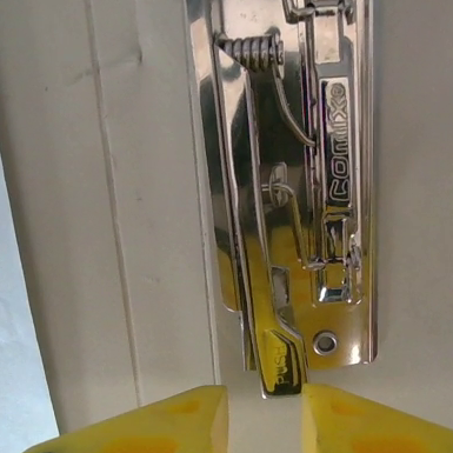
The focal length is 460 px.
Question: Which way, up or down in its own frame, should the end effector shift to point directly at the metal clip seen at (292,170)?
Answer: up

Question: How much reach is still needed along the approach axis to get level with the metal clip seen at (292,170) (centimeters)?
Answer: 2.0

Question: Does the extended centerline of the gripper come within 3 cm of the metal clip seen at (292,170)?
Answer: no

